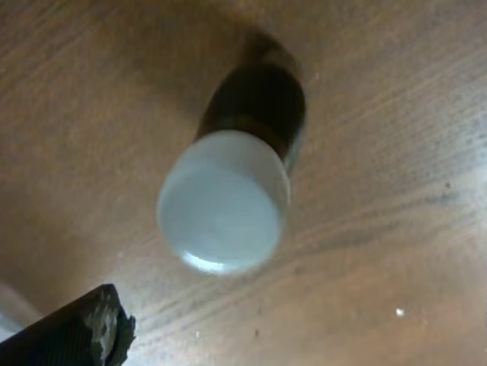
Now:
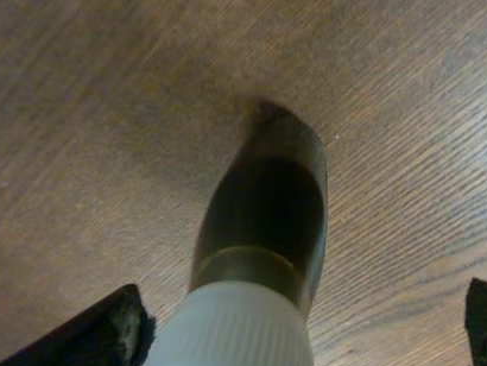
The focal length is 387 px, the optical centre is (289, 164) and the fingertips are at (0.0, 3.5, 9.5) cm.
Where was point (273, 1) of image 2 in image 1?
out of view
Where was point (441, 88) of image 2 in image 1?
[409, 48]
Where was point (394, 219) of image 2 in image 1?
[353, 155]
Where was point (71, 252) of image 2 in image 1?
[58, 146]
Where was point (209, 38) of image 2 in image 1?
out of view
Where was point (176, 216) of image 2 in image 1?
[165, 125]
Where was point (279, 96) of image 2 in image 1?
[274, 31]
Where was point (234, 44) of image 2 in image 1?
out of view
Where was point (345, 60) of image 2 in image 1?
[335, 8]
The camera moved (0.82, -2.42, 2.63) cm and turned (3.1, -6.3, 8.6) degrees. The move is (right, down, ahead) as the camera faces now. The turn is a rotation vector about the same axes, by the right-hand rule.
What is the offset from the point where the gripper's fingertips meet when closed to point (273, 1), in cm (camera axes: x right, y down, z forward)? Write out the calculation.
Match in image 1: out of view, so can't triangulate
Estimated depth ~ 14.0 cm
Right of the camera = (x - centre x) * depth / focal length = (273 - 289) * 14.0 / 387 = -0.6 cm
Down from the camera = (y - centre y) * depth / focal length = (1 - 164) * 14.0 / 387 = -5.9 cm
Offset = (right, down, depth) - fingertips = (-0.6, -5.9, 14.0) - (0.0, 3.5, 9.5) = (-0.6, -9.4, 4.5) cm
Between the fingers? no
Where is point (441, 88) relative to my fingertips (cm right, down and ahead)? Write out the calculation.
Match in image 1: (409, 48)
Lens distortion: small
Without the rotation = (409, 48) rotated by (-3.1, 6.3, -8.6) degrees = (437, 46)
Shift in y = 46 - 88 = -42 px
Pixels from centre = 46 - 164 = -118 px
Depth = (focal length * move down - pixels from centre * move ahead) / shift = (387 * (-2.42) - (-118) * 2.63) / (-42) = (-936.54 - (-310.34)) / (-42) = -626.2 / (-42) = 14.9 cm
Right of the camera = (x - centre x) * depth / focal length = (441 - 289) * 14.9 / 387 = 5.9 cm
Down from the camera = (y - centre y) * depth / focal length = (88 - 164) * 14.9 / 387 = -2.9 cm
Offset = (right, down, depth) - fingertips = (5.9, -2.9, 14.9) - (0.0, 3.5, 9.5) = (5.9, -6.4, 5.4) cm
Between the fingers? no
